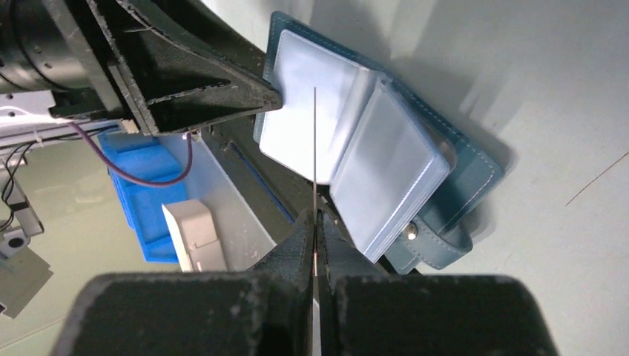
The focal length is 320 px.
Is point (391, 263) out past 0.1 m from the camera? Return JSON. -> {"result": true}
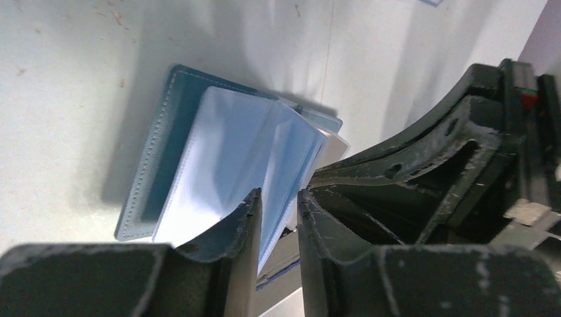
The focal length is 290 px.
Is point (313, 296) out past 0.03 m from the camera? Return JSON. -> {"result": true}
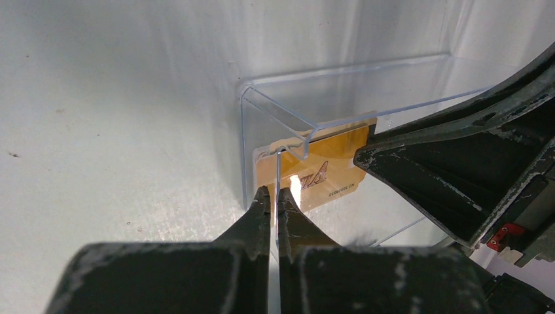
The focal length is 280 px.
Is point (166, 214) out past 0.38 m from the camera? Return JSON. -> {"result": false}
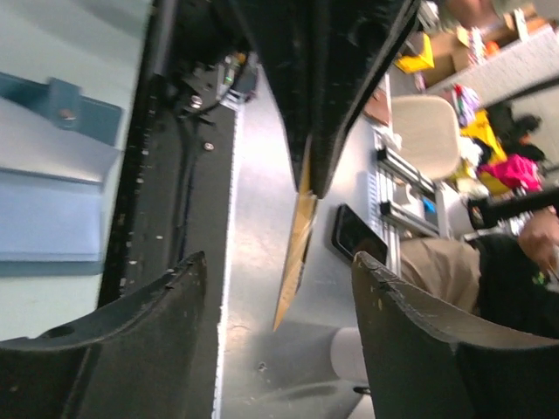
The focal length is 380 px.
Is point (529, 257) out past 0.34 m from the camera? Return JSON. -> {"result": true}
